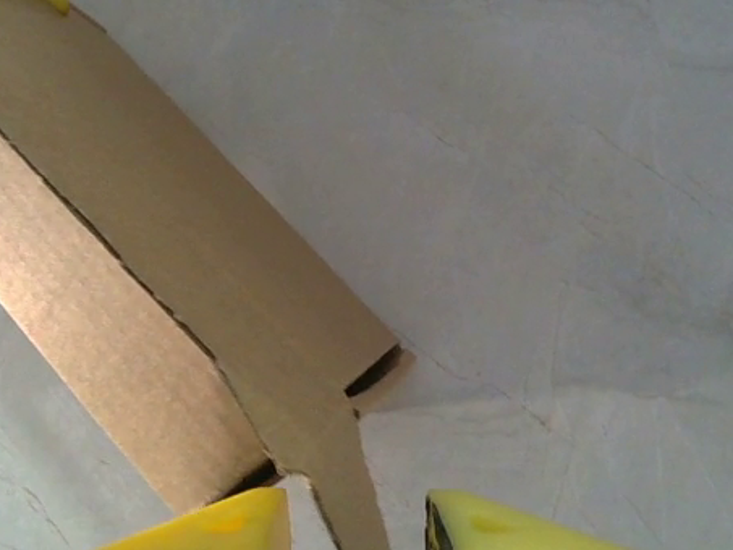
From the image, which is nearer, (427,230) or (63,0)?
(63,0)

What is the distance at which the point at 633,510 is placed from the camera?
0.244 meters

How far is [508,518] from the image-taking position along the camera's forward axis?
0.080 meters

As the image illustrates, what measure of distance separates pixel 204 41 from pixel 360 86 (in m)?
0.081

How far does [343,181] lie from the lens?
28.4 cm

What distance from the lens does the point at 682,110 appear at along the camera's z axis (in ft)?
0.897

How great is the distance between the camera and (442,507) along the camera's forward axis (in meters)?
0.083

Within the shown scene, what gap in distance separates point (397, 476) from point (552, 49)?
19.7cm

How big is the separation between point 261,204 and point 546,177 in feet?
0.406

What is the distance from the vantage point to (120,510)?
0.266m

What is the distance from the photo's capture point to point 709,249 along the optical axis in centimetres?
26.1

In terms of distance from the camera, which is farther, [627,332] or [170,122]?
[170,122]

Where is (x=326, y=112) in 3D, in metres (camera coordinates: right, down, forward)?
(-0.019, -0.074, 0.292)

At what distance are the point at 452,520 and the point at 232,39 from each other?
10.98 inches

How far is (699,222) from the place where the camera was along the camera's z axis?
0.863ft

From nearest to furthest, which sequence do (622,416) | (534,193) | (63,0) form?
1. (63,0)
2. (622,416)
3. (534,193)

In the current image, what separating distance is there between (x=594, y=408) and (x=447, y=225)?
95mm

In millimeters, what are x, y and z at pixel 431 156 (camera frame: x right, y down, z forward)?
(28, -52, 282)

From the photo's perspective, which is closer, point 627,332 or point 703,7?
point 627,332

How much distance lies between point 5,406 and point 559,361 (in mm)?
244

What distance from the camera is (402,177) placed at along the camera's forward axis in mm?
281

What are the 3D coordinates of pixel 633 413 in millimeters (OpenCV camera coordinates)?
(105, 54, 251)

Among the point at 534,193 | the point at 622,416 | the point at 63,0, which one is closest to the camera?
the point at 63,0
